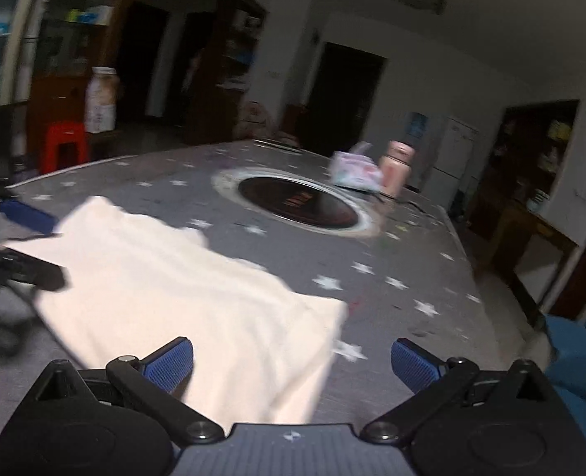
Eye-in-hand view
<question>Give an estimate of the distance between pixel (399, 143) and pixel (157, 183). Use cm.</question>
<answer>approximately 61 cm</answer>
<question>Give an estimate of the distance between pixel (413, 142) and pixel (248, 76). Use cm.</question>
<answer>approximately 262 cm</answer>
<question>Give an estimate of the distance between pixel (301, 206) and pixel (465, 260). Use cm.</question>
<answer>approximately 34 cm</answer>
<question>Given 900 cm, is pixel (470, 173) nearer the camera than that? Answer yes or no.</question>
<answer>yes</answer>
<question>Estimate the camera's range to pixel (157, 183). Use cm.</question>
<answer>approximately 44 cm</answer>
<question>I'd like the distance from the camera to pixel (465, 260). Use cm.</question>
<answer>approximately 54 cm</answer>
